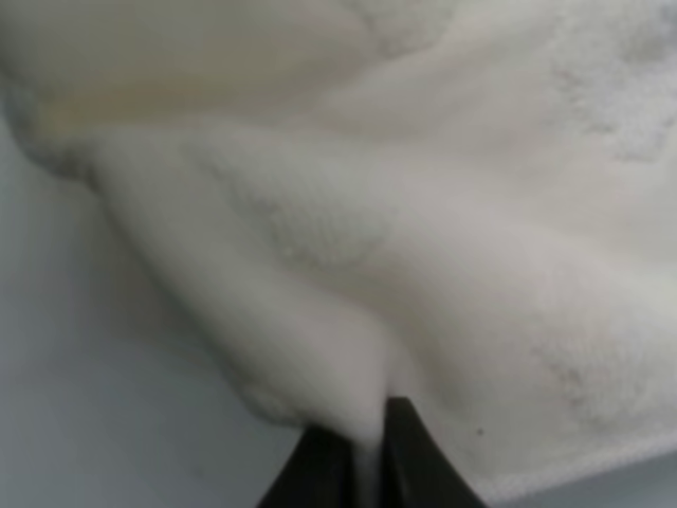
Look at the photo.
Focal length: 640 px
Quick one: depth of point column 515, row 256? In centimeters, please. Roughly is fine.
I'd estimate 14 centimeters.
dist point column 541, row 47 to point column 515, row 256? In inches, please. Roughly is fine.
I'd say 2 inches.
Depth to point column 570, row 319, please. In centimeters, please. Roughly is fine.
The depth is 14 centimeters.
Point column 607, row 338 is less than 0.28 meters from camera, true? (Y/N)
Y
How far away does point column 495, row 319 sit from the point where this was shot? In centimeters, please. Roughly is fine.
It's 14 centimeters away.
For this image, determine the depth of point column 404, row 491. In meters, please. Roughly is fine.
It's 0.09 meters away.
